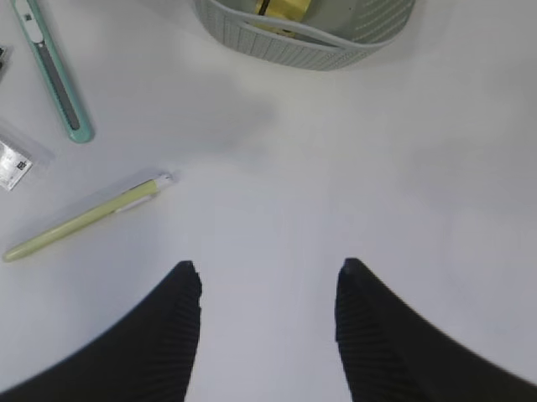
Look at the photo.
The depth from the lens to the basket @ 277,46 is 282 millimeters.
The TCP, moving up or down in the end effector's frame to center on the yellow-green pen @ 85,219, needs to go 73 millimeters down.
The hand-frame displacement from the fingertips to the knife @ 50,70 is 154 millimeters left, 24 millimeters up and 217 millimeters forward.
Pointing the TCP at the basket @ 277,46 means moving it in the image up.
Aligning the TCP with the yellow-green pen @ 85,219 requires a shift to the left.
